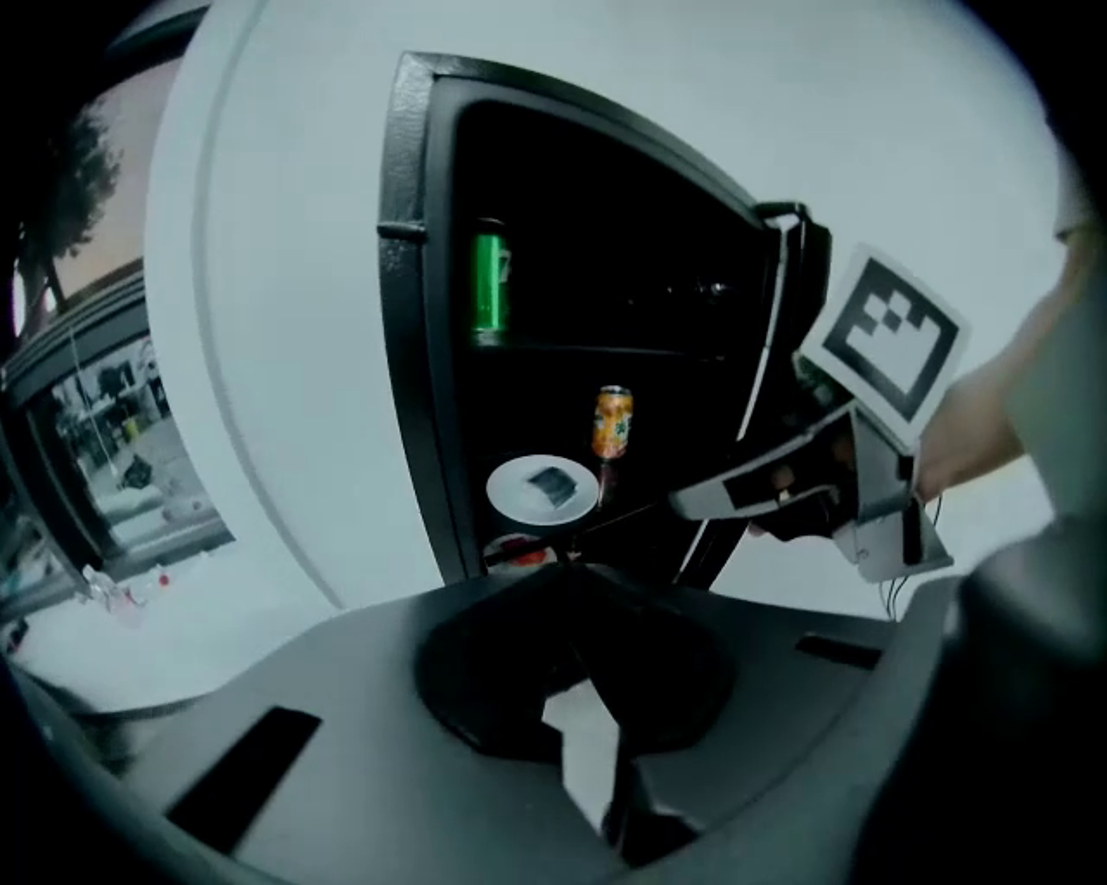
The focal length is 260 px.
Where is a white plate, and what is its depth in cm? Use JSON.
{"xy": [512, 496], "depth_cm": 31.4}
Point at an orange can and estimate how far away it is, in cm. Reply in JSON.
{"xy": [613, 403], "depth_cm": 38.7}
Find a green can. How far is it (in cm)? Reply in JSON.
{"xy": [490, 244], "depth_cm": 20.6}
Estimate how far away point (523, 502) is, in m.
0.306
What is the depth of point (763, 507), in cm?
11.4
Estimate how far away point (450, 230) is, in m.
0.098
